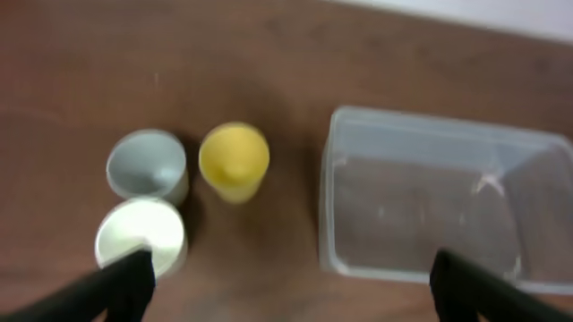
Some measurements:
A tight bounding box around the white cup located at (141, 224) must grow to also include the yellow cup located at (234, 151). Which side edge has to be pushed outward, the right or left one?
right
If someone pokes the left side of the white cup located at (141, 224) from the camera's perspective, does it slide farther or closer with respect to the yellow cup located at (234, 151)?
closer
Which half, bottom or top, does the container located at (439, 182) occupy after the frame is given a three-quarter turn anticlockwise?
bottom
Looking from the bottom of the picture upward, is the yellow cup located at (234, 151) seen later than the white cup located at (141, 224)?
yes
